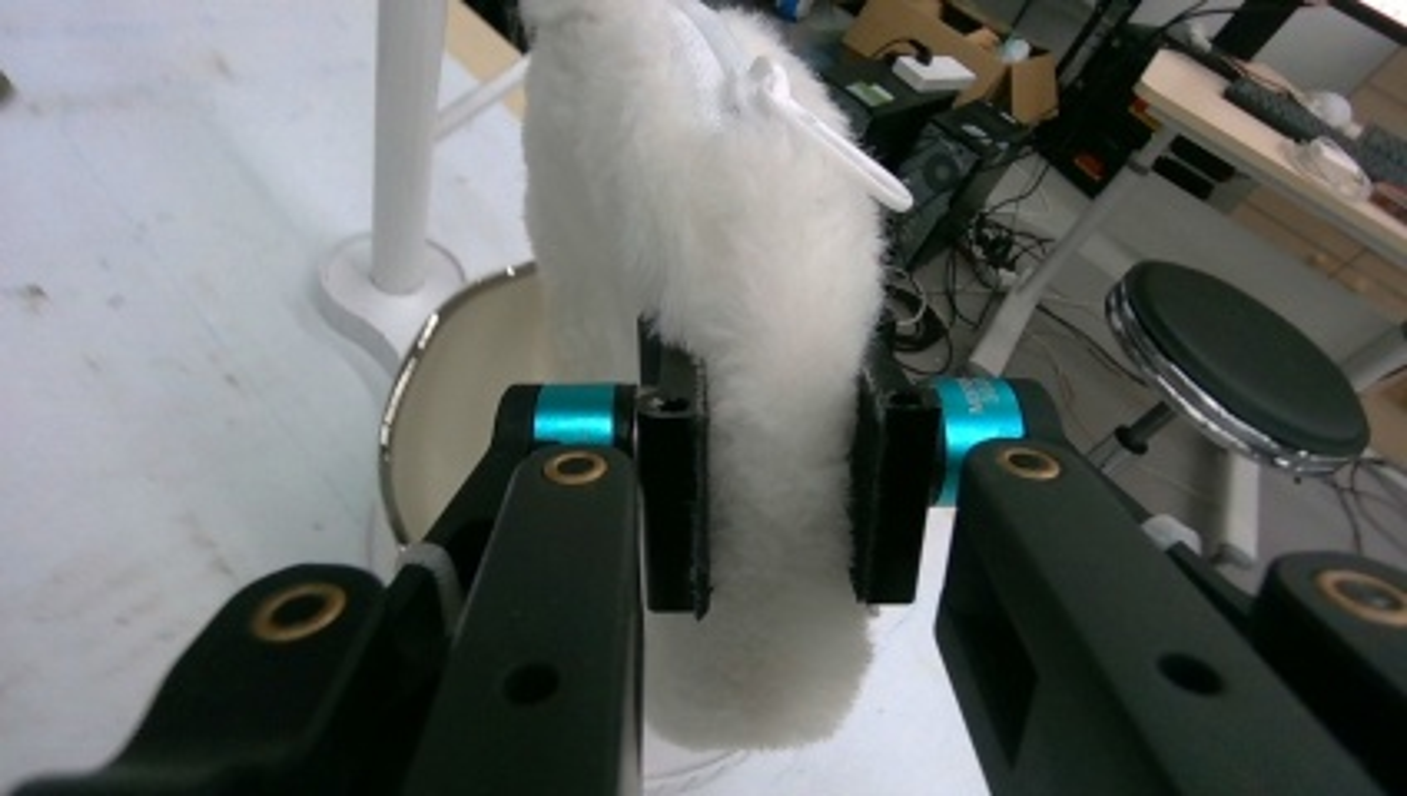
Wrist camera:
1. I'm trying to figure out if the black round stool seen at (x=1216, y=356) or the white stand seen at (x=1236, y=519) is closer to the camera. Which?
the black round stool
